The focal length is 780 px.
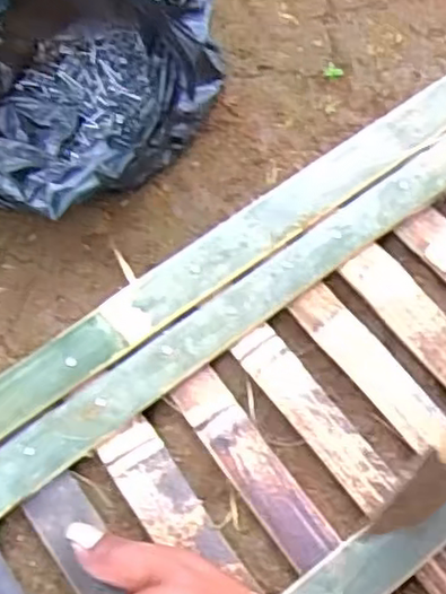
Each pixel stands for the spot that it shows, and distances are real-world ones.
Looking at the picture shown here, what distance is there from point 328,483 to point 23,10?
0.368 meters

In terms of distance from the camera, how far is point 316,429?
430 mm

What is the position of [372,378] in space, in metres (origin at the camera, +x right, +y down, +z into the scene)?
(0.084, 0.046, 0.442)

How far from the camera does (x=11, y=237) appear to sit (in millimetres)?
497

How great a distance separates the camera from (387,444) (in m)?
0.438

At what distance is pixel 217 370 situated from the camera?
45.2 cm

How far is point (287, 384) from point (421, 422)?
0.076 m

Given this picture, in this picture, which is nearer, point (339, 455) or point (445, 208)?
point (339, 455)

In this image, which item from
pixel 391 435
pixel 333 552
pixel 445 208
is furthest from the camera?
pixel 445 208

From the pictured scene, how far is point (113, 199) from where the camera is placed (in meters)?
0.500

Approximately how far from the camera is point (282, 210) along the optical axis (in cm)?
46.9

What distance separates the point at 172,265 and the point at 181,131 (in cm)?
9.9

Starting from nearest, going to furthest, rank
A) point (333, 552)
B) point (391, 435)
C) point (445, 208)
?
point (333, 552) < point (391, 435) < point (445, 208)

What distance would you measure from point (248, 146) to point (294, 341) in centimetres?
13.7

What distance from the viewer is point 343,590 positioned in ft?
1.282

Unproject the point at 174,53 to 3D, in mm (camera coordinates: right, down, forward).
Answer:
(-28, -139, 436)

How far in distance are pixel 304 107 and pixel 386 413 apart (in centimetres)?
21.5

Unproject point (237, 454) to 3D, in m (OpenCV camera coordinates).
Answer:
(0.008, 0.084, 0.427)

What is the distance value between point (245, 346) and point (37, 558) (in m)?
0.157

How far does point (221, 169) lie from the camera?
19.96 inches

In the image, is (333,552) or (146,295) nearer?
(333,552)

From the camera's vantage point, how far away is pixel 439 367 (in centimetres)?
44.0
